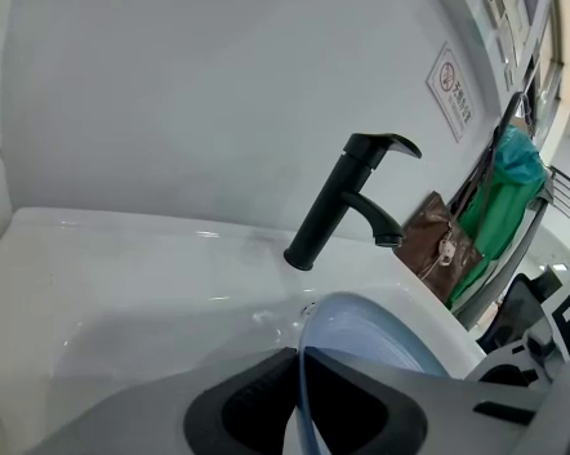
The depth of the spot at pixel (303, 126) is ten inches.
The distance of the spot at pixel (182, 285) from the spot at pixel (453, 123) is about twenty-five inches.
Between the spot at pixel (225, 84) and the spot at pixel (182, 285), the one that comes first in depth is the spot at pixel (182, 285).
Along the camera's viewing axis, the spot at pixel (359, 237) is seventeen inches out.
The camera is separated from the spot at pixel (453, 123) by fourteen inches.
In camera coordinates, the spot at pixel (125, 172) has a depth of eight inches.
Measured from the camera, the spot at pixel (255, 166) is eleven inches away.
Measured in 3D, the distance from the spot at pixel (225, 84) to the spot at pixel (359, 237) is fifteen inches.
